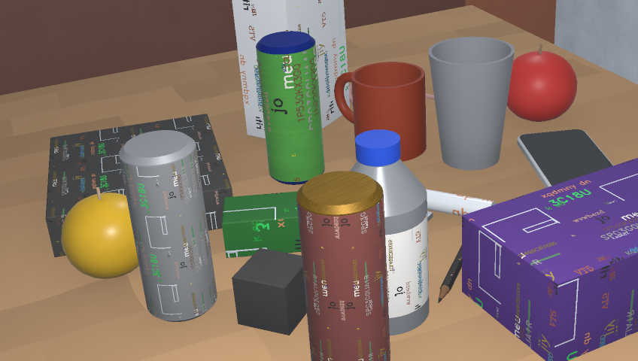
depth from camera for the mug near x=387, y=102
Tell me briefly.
0.867 m or so.
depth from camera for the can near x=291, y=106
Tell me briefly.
0.828 m or so.
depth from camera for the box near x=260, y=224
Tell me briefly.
0.747 m or so.
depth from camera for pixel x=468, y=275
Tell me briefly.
0.678 m or so.
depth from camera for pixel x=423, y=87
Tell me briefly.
0.882 m or so.
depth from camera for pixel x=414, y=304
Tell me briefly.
0.649 m or so.
